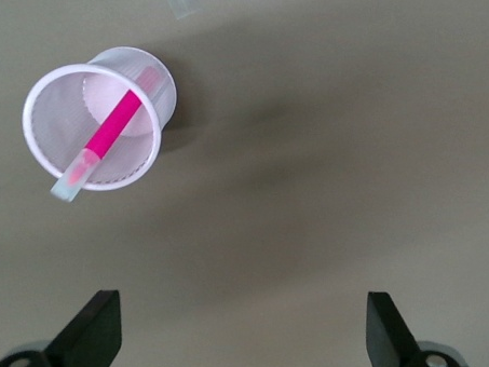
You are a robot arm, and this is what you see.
to reach the pink marker do the jaws go right?
no
Say the depth of the pink marker. [centimeters]
roughly 28.1cm
Seen from my wrist camera, is the pink marker above or below my line, and how far, in centimeters?
up 2.3cm
